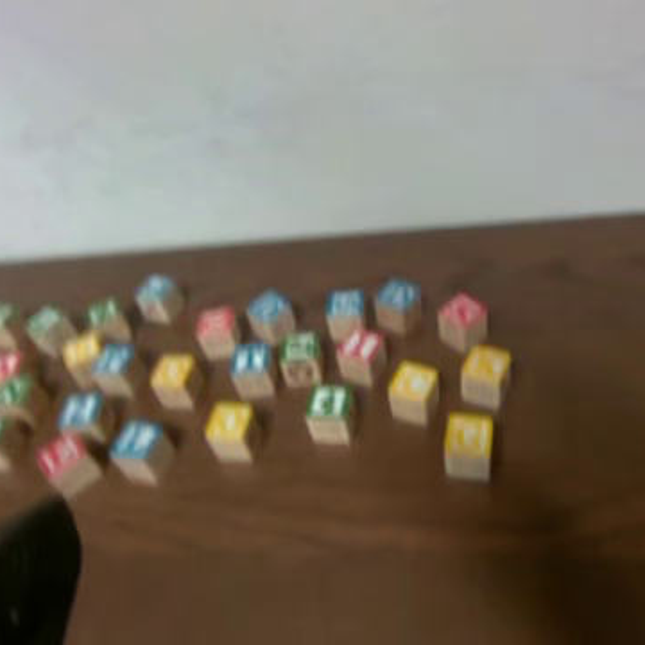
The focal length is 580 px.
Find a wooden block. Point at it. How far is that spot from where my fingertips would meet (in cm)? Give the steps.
Where the fingertips would meet: pixel (356, 533), depth: about 9.5 cm
Wooden block: pixel (464, 312), depth: about 47.4 cm
Forward = object depth - fingertip depth = 47.4 - 9.5 = 37.9 cm
Right of the fingertips: about 8.7 cm
Down from the fingertips: about -4.1 cm
Distance = sqrt(forward^2 + right^2 + down^2) = sqrt(37.9^2 + 8.7^2 + (-4.1)^2) = 39.1 cm
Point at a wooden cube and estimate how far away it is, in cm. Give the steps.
Position in the image: (484, 377)
Edge pixels: (478, 403), (493, 348)
Size in pixels = sqrt((493 - 478)^2 + (403 - 348)^2) = 57 px
Actual size: about 4.3 cm
Distance from the camera = focal length * actual size / size in pixels = 580 * 4.3 / 57 = 43.8 cm
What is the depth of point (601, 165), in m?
0.547
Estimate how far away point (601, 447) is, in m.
0.405
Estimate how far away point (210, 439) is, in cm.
42.7
